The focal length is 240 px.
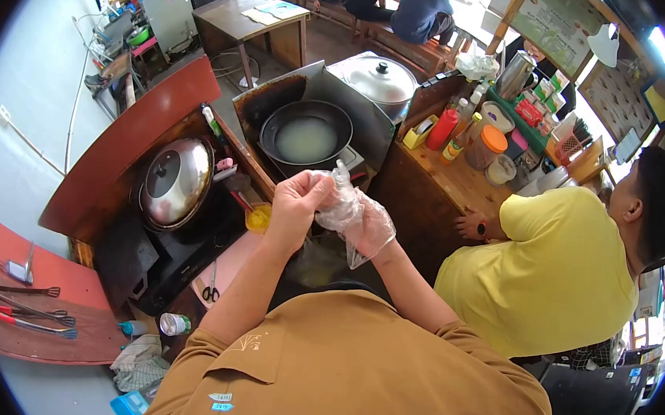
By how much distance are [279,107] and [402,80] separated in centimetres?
54.7

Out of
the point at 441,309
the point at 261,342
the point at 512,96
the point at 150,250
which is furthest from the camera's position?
the point at 512,96

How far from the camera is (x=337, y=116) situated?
83.2 centimetres

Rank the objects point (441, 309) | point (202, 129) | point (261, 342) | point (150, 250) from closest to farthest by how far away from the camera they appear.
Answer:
point (261, 342) → point (441, 309) → point (150, 250) → point (202, 129)

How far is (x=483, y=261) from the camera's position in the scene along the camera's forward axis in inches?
21.45

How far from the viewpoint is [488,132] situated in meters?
0.779

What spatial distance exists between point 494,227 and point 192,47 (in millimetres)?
3696

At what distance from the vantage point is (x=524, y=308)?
0.385 m

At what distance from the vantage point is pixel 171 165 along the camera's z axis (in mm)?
593

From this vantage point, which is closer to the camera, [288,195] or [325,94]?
[288,195]

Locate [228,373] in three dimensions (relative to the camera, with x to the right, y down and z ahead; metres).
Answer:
(-0.113, 0.178, 0.196)

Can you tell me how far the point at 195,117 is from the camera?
2.368 feet

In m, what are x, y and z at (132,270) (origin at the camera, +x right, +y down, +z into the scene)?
(-0.675, 0.212, 0.585)

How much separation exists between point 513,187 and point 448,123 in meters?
0.440

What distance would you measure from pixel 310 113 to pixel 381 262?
2.098 ft

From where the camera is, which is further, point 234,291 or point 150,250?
point 150,250

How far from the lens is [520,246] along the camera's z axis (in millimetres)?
404

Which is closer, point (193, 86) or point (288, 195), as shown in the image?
point (288, 195)

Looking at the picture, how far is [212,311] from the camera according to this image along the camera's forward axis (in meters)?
0.326

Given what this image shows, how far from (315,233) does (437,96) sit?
844 mm

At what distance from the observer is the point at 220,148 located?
78.3 cm

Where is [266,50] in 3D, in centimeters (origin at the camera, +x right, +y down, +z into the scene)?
(-74.8, -178.1, 224.5)

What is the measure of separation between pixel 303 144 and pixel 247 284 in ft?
2.075
